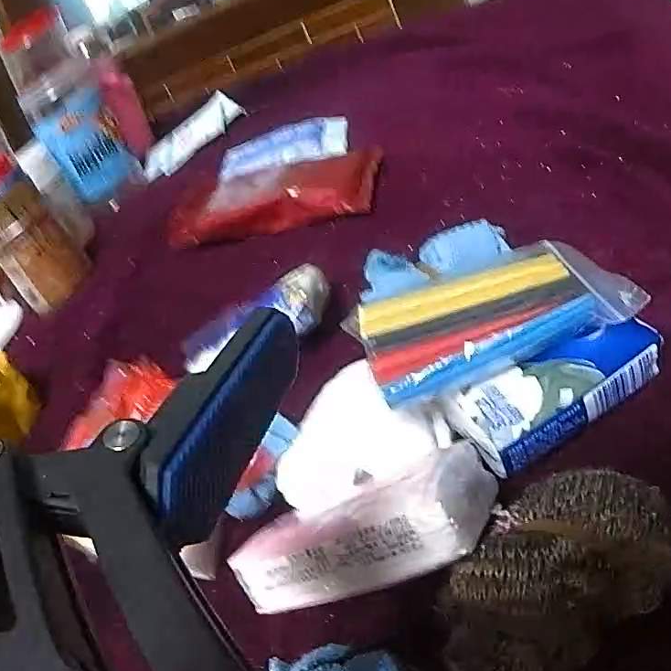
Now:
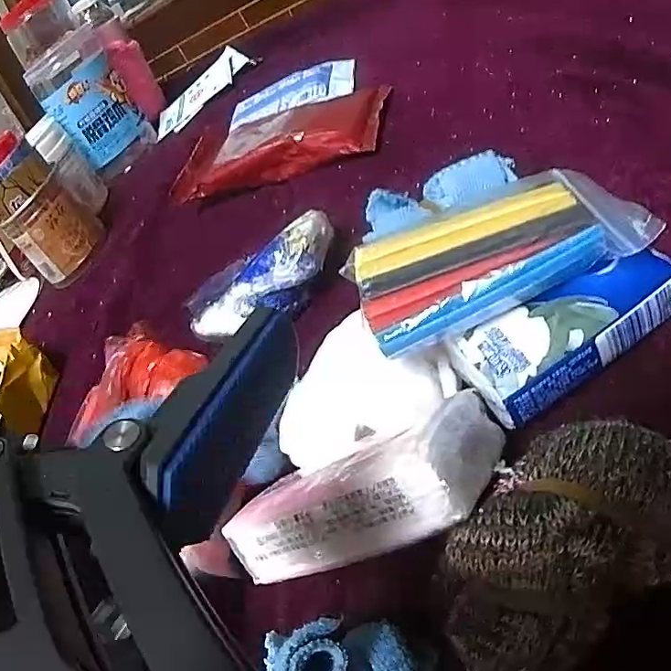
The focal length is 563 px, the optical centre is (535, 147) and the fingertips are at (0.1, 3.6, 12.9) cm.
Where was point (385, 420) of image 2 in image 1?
[381, 468]
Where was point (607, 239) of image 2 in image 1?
[596, 308]
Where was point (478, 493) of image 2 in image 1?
[479, 531]
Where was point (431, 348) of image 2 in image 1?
[428, 402]
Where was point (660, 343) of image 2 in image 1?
[642, 403]
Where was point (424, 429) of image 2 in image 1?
[432, 472]
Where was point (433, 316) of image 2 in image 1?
[437, 372]
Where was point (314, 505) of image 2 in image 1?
[327, 541]
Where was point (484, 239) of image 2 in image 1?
[483, 303]
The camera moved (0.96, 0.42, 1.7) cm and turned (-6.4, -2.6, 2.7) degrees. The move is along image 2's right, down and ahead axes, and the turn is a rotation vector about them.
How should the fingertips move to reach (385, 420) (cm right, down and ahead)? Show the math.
Same point in image 1: (381, 468)
Lens distortion: large, but it has little effect on this depth
Without the rotation = (381, 468) rotated by (6.4, 2.6, -2.7) degrees = (429, 392)
Shift in x = 429 - 385 = 44 px
Pixels from centre = 429 - 535 = -106 px
Depth = (focal length * move right - pixels from centre * move ahead) / shift = (563 * 0.96 - (-106) * 1.7) / 44 = (540.48 - (-180.2)) / 44 = 720.68 / 44 = 16.4 cm
Right of the camera ~ -4.9 cm
Down from the camera ~ 9.0 cm
Offset = (right, down, depth) - fingertips = (-4.9, 9.0, 16.4) - (0.1, 3.6, 12.9) = (-5.0, 5.4, 3.5) cm
Would closing now pinch that exact spot? no
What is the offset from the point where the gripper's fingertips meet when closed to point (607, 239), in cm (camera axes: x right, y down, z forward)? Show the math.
Same point in image 1: (596, 308)
Lens distortion: too large to triangulate
Depth by eye ~ 17.4 cm
Right of the camera = (x - centre x) * depth / focal length = (607 - 535) * 17.4 / 563 = 2.2 cm
Down from the camera = (y - centre y) * depth / focal length = (239 - 147) * 17.4 / 563 = 2.8 cm
Offset = (right, down, depth) - fingertips = (2.2, 2.8, 17.4) - (0.1, 3.6, 12.9) = (2.1, -0.8, 4.5) cm
Would closing now pinch that exact spot? no
